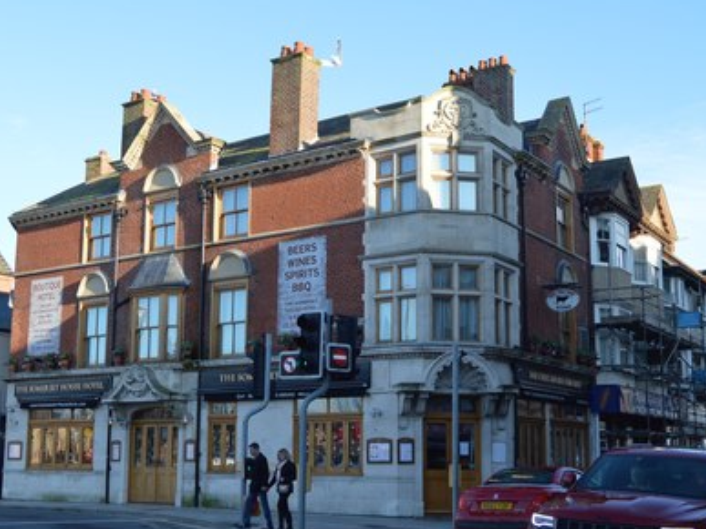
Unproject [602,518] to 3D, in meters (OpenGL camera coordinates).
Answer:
(2.42, -2.46, -9.75)

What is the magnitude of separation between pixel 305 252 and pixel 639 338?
47.3 ft

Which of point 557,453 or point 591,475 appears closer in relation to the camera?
point 591,475

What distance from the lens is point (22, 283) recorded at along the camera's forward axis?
117ft

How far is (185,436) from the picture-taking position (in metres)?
30.0

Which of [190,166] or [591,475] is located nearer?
[591,475]

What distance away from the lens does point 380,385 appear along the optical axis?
26.4 m

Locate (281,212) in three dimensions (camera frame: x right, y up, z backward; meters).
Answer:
(-2.08, 1.52, -29.61)

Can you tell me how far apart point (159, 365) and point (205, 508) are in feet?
14.9

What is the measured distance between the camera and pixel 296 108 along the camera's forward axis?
99.5ft

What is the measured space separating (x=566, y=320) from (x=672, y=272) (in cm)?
1293

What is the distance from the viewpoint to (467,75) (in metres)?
30.6

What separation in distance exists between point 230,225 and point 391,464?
30.7ft

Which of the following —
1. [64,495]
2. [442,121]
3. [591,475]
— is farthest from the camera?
[64,495]

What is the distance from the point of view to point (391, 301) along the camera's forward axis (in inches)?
1065

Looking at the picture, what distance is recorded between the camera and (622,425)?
3549 centimetres

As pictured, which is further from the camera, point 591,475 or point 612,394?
point 612,394

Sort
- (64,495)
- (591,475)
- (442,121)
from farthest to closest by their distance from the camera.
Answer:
(64,495), (442,121), (591,475)

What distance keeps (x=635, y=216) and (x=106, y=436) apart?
20.0 metres

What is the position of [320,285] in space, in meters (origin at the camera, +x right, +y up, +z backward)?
(-0.92, -0.59, -28.28)

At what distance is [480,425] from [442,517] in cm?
264

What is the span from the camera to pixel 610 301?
3416 centimetres

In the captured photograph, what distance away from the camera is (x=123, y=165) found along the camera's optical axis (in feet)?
110
